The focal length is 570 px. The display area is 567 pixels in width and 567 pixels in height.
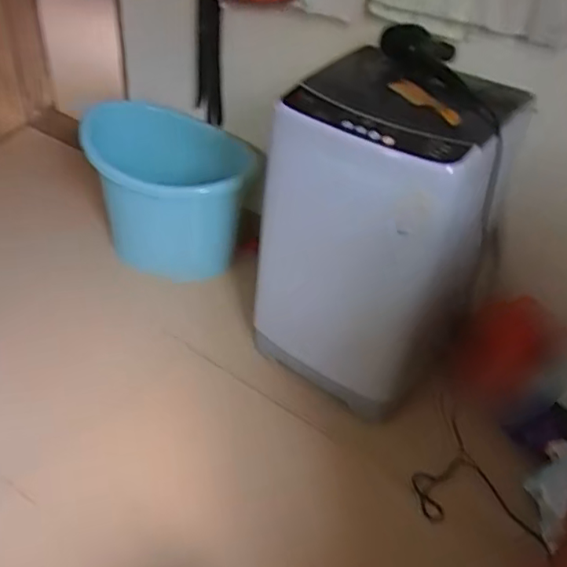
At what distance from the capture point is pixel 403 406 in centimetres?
156.9

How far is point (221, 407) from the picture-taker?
5.798 feet

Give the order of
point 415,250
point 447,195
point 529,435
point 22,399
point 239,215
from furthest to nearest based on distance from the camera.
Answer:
point 239,215 → point 22,399 → point 529,435 → point 415,250 → point 447,195

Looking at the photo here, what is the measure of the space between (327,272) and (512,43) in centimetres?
71.2

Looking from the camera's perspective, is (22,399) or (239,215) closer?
(22,399)

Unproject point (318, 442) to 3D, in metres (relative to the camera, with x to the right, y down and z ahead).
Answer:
(0.098, 0.447, 1.596)

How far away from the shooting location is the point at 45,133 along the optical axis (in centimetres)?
268.0

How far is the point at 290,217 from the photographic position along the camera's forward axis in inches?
59.76

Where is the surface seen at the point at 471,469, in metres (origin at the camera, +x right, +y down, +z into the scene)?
(0.462, 0.456, 1.396)

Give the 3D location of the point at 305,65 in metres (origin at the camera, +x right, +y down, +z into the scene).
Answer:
(0.071, -0.694, 1.809)

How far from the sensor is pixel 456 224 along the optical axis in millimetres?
1232

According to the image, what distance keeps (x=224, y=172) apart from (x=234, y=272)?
35.1 centimetres

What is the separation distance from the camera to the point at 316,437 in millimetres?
1602

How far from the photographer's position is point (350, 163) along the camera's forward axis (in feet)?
4.122

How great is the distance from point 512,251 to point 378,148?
658mm

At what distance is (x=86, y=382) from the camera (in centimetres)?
194.0

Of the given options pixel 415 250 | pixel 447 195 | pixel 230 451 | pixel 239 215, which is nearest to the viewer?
pixel 447 195

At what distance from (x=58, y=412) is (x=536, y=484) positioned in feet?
4.728

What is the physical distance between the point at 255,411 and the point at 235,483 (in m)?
0.211

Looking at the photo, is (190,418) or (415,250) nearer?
(415,250)

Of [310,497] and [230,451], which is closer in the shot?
[310,497]

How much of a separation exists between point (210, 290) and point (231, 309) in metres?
0.107

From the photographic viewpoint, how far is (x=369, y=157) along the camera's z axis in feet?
3.973
